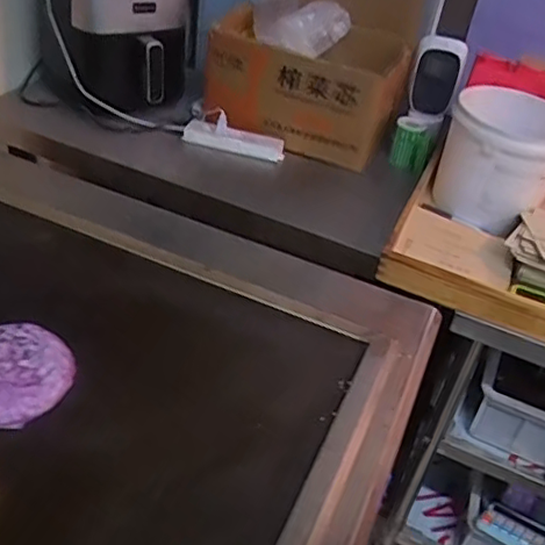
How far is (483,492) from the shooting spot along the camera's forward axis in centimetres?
132.4

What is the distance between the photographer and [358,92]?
3.882ft

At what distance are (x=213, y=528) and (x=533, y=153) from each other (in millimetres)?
782

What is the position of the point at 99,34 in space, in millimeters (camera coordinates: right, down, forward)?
(-333, -458, 1239)

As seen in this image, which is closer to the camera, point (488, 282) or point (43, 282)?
point (43, 282)

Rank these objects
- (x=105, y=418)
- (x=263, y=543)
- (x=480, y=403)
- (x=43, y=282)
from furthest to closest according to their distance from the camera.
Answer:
1. (x=480, y=403)
2. (x=43, y=282)
3. (x=105, y=418)
4. (x=263, y=543)

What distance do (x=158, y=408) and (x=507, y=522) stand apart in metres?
0.91

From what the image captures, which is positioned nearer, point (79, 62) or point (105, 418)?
point (105, 418)

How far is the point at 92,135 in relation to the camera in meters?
1.29

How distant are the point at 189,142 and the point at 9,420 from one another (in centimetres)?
83.2

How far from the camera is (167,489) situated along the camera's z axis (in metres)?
0.53

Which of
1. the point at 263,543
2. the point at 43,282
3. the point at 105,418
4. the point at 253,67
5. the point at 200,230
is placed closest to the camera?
the point at 263,543

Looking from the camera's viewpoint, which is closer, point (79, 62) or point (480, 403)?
point (480, 403)

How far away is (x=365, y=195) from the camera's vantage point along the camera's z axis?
123.8 centimetres

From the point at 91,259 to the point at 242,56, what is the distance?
2.178ft

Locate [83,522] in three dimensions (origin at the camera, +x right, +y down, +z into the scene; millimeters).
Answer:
(-147, 193, 508)

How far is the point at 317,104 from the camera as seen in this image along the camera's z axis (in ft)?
3.99

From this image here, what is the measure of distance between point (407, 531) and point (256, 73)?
95.7 centimetres

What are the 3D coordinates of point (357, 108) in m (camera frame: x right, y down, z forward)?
(0.155, -0.300, 1.185)

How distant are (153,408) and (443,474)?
0.96 m

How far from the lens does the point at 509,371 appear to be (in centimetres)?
115.4

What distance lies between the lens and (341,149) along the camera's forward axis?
126.9cm

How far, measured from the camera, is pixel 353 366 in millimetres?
668
